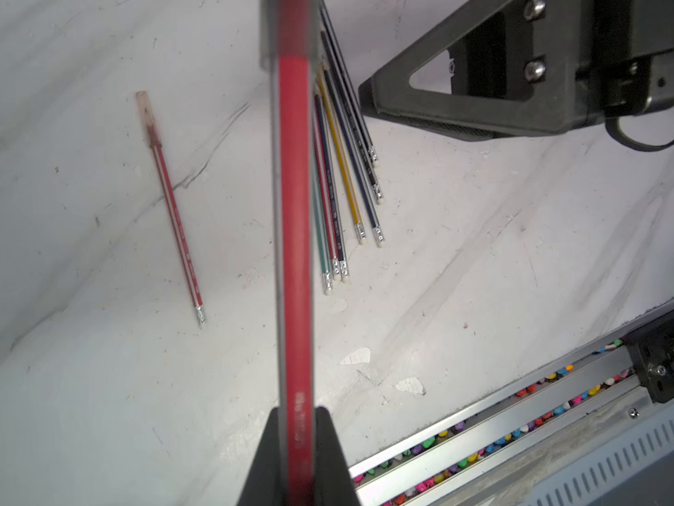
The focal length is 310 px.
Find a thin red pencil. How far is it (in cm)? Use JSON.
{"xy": [145, 111], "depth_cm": 27.4}
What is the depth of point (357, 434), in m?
0.277
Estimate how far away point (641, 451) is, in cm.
32.1
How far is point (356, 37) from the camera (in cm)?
31.6
